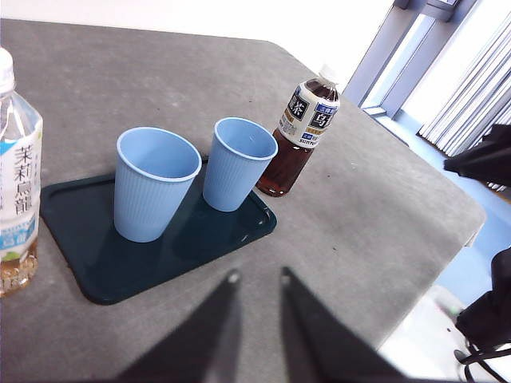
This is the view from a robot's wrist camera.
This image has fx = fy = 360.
Input: size check: the dark bottle or the cup @ <158, 163>, which wins?
A. the cup B. the dark bottle
Output: B.
Input: Width of the cup @ <158, 163> greater than 0.05 metres?
A. Yes B. No
Output: A.
Input: gripper aperture needed for the dark bottle?
A. 0.061 metres B. 0.043 metres
Output: A.
Input: Give an estimate of the distance between the dark bottle @ <313, 105> and the cup @ <158, 163>.
A. 0.116 metres B. 0.065 metres C. 0.036 metres D. 0.207 metres
Output: D.
Input: How far away does the dark bottle sit from the point where this was shot?
A. 0.118 metres B. 0.465 metres C. 0.294 metres D. 0.186 metres
Output: B.
